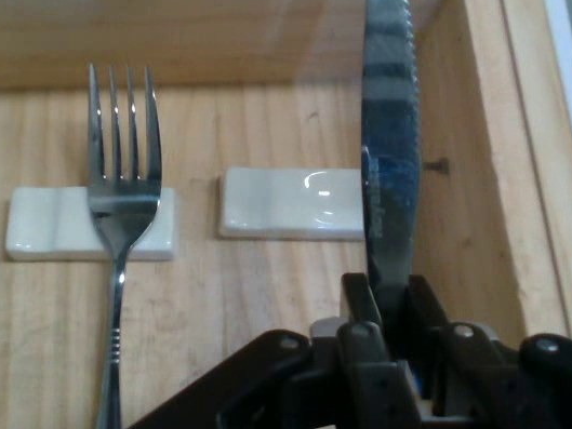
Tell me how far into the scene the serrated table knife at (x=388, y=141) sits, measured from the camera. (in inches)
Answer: 6.8
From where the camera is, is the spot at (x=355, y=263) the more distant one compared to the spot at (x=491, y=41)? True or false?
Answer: True.
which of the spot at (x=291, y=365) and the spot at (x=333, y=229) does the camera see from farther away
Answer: spot at (x=333, y=229)
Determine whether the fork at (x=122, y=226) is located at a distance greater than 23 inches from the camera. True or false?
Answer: False.
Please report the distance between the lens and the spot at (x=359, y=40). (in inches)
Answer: 12.1
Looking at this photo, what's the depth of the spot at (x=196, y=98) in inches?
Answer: 13.2
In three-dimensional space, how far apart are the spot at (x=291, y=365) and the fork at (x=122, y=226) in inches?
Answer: 7.1
